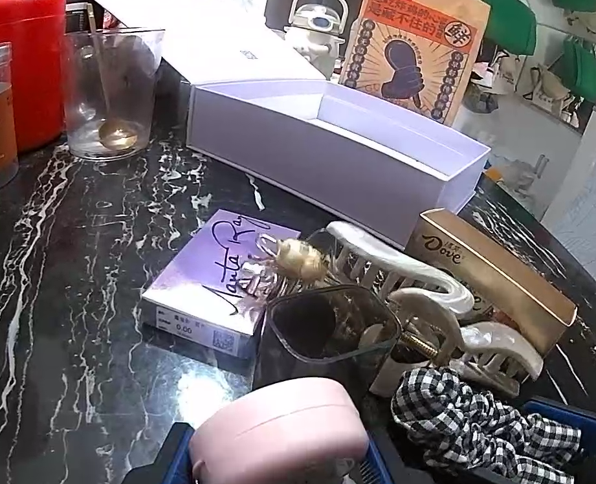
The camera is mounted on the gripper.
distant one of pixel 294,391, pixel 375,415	Pixel 375,415.
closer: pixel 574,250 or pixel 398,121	Pixel 398,121.
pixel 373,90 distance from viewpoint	0.479 m.
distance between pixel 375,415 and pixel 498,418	0.052 m.
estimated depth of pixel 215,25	0.419 m.
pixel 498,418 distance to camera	0.131 m.
